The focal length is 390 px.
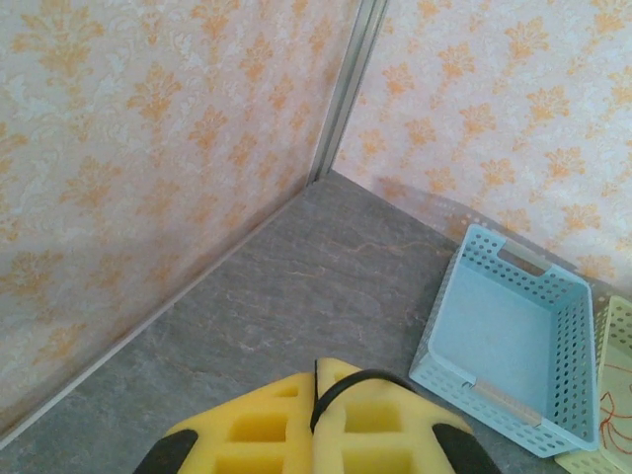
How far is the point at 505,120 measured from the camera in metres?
0.585

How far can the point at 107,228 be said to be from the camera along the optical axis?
38.5 centimetres

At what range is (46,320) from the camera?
1.262 feet

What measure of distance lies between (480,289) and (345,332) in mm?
272

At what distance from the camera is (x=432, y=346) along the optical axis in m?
0.465

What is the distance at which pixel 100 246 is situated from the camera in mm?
391

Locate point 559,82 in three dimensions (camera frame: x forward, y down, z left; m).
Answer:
(0.525, -0.212, -0.339)

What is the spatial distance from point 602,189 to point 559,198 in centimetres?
5.6

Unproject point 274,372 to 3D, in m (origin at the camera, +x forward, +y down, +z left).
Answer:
(0.484, 0.168, 0.046)

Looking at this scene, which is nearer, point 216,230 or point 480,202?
point 216,230

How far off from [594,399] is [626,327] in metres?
0.229

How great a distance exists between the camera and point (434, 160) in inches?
26.70

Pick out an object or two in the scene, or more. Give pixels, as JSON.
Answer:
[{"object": "black cable", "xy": [395, 380]}]

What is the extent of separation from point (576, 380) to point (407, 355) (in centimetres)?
22.2

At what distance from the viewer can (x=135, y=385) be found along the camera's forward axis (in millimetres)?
437

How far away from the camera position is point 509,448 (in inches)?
19.20

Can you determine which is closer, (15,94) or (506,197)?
(15,94)

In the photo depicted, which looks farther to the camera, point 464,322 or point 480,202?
point 480,202
